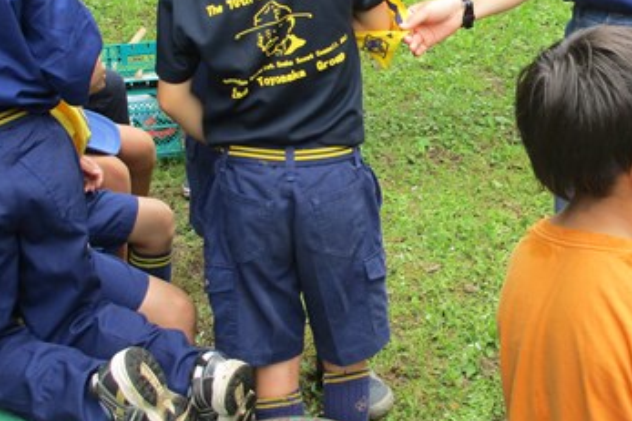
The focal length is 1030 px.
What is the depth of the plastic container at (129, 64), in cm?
455.9
